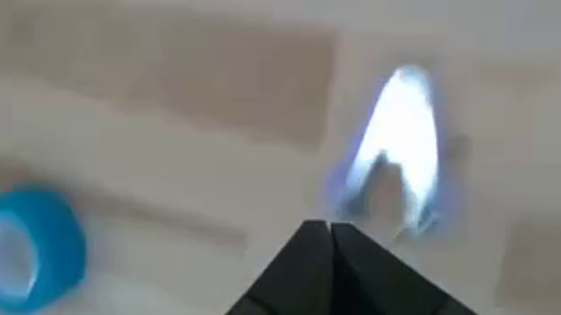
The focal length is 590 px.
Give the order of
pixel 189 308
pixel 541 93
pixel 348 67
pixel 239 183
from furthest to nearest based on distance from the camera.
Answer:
pixel 189 308
pixel 239 183
pixel 348 67
pixel 541 93

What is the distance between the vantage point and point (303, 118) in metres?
0.233

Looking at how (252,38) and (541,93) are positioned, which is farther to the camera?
(252,38)

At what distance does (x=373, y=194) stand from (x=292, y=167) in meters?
0.035

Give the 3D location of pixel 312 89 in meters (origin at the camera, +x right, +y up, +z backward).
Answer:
(0.012, 0.026, -0.229)

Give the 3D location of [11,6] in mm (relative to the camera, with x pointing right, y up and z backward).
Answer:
(-128, 72, -275)

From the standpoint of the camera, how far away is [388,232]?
0.230 metres

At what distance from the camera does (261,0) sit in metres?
0.228

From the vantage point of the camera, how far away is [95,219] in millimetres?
286

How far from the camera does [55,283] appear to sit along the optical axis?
0.279 meters

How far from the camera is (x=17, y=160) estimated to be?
0.296 meters

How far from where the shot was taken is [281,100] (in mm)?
235

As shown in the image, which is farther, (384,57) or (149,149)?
(149,149)

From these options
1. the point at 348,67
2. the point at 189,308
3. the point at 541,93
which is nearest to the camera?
the point at 541,93

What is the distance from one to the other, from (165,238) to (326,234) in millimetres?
184

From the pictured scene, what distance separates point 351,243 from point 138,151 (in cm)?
18.8

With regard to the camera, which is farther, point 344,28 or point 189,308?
point 189,308

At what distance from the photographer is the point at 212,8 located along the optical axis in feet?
0.775

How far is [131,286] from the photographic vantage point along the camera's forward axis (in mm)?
287

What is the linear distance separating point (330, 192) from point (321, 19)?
0.223ft

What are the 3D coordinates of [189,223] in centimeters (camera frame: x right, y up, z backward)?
(-4.1, -3.0, -26.5)

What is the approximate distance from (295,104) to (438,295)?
0.161 meters

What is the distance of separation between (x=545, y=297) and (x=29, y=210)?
22.5 cm
